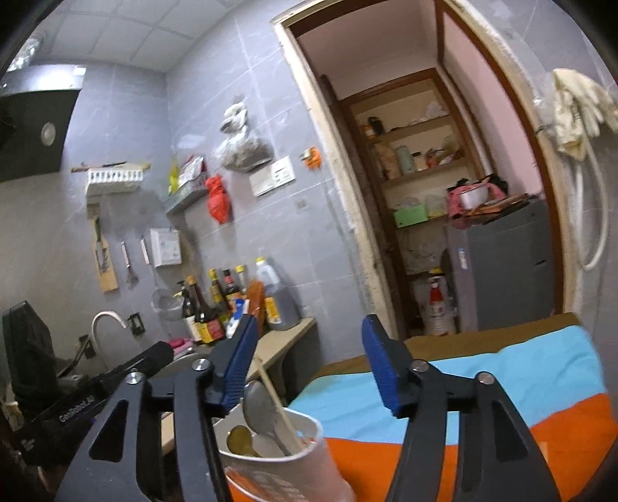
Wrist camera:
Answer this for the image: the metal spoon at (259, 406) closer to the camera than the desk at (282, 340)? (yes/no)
yes
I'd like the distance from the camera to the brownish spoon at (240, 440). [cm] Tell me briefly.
Seen from the camera, the brownish spoon at (240, 440) lies at a depth of 14.7 cm.
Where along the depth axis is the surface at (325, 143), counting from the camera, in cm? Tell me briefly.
The surface at (325, 143) sits 69.0 cm from the camera.
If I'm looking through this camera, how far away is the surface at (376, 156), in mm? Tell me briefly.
From where the picture was taken, the surface at (376, 156) is about 1798 mm away.
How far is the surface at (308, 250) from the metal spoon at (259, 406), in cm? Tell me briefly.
The Euclidean distance from the surface at (308, 250) to the metal spoon at (259, 406) measures 63.0 cm.
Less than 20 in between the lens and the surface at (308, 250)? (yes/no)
no
